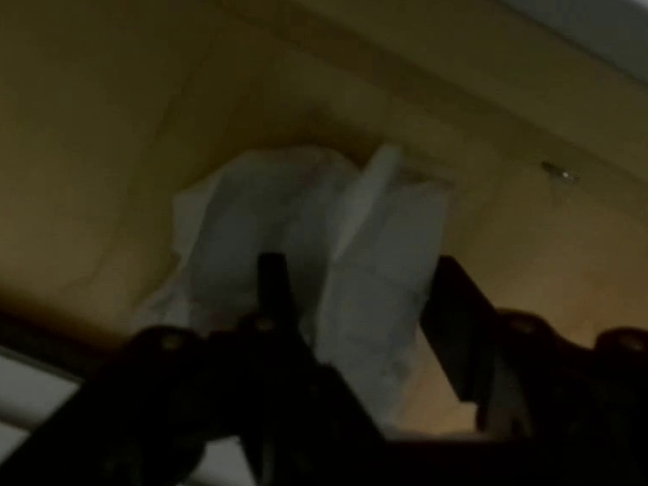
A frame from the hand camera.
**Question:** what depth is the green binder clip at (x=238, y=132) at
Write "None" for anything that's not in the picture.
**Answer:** None

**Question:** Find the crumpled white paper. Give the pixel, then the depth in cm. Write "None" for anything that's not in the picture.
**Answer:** (x=279, y=202), 16.1 cm

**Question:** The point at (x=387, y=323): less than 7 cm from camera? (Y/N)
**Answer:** N

